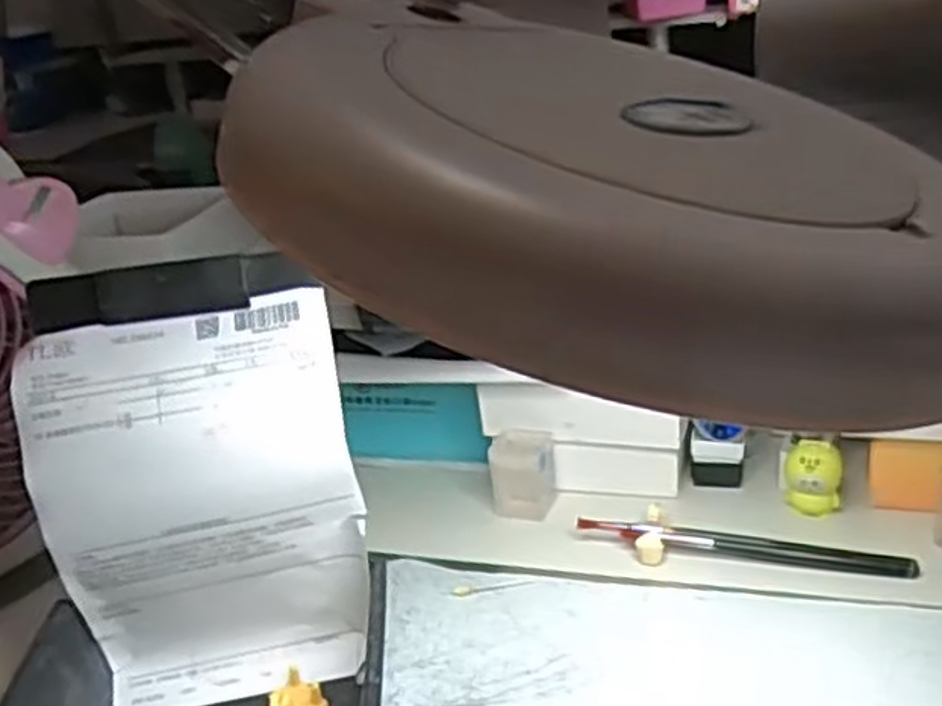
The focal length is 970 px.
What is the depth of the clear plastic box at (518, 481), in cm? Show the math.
Edges: (523, 430), (524, 520)
Physical size: about 5.9 cm
Apparent size = sqrt((524 - 523)^2 + (520 - 430)^2) = 90 px
Depth = focal length * physical size / apparent size = 970 * 5.9 / 90 = 63.6 cm
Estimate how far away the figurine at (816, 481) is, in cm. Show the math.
Edges: (813, 437), (813, 516)
Physical size: about 4.7 cm
Apparent size = 516 - 437 = 79 px
Depth = focal length * physical size / apparent size = 970 * 4.7 / 79 = 57.7 cm
